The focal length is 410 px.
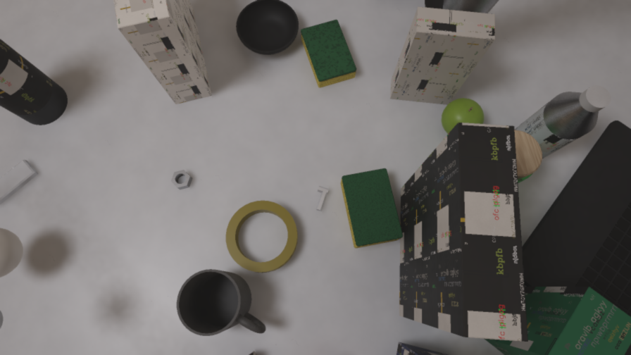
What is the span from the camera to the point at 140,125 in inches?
25.88

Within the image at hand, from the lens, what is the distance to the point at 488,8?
21.06 inches

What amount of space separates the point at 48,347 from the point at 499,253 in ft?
1.976

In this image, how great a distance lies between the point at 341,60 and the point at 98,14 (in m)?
0.437

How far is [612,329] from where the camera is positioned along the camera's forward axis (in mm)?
419

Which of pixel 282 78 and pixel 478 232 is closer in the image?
pixel 478 232

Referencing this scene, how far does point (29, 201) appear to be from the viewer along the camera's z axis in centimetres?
62.4

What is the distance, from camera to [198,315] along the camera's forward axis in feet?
1.852

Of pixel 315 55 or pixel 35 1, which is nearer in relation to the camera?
pixel 315 55

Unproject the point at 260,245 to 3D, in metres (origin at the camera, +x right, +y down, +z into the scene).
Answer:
(-0.082, 0.102, 0.607)

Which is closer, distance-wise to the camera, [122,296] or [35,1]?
[122,296]

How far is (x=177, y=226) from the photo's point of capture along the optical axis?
615mm

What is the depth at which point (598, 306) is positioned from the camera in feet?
1.393

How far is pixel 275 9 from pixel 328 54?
132 mm

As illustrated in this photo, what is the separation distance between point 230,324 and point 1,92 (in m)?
0.443

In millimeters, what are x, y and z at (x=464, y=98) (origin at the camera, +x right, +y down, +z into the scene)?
(226, -119, 617)

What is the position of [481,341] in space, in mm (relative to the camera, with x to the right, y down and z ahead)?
(234, 231, 573)

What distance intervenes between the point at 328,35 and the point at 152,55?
0.282 metres

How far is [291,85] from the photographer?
26.63 inches

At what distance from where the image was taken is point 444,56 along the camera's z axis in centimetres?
53.7

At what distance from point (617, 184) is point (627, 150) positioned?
61 mm

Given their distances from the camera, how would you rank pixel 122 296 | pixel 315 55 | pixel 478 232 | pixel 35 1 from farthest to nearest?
pixel 35 1, pixel 315 55, pixel 122 296, pixel 478 232

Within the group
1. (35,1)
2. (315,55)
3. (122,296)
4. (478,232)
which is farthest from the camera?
(35,1)
